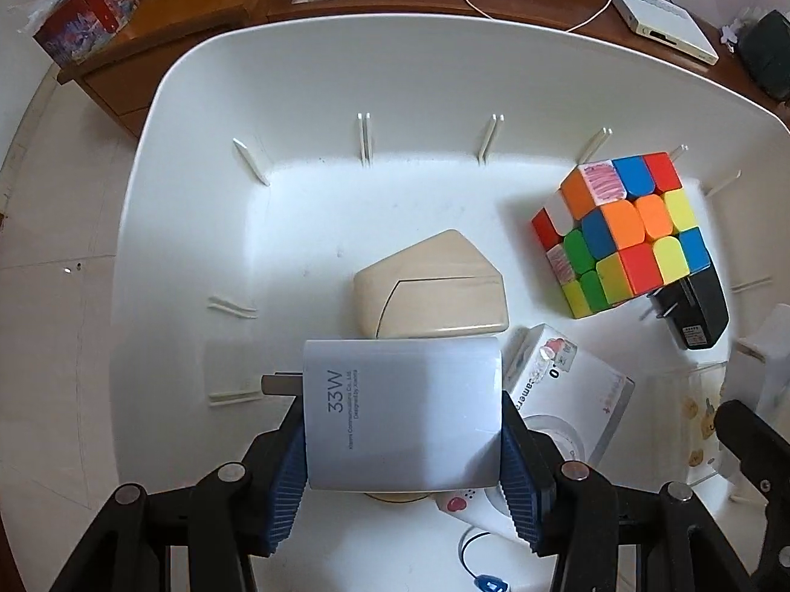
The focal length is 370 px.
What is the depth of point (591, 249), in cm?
12.7
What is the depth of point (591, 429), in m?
0.13
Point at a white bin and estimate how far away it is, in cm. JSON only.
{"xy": [187, 155], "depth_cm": 10.4}
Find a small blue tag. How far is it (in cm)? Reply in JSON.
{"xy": [492, 587], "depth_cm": 13.5}
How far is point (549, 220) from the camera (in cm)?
15.2
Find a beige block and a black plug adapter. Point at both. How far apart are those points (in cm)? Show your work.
Beige block: pixel (430, 287), depth ≈ 13.8 cm
Black plug adapter: pixel (695, 312), depth ≈ 14.4 cm
Gap in the image plane ≈ 13.8 cm
Depth gap = 14.4 - 13.8 = 0.6 cm
Distance = sqrt(gap in the image plane^2 + depth gap^2) = sqrt(13.8^2 + 0.6^2) = 13.8 cm
